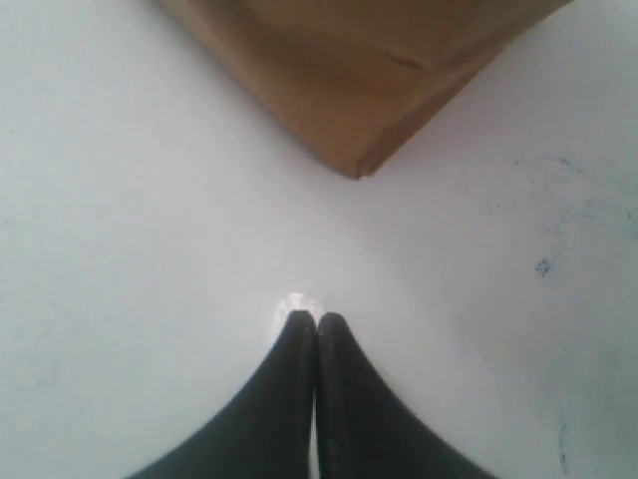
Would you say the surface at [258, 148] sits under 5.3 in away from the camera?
no
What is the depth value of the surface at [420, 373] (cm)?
16.1 cm
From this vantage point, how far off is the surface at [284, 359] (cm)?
9.2 cm
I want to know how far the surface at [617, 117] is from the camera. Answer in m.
0.218 m
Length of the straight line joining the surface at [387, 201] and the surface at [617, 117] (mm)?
119 mm
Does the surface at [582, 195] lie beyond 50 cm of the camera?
no
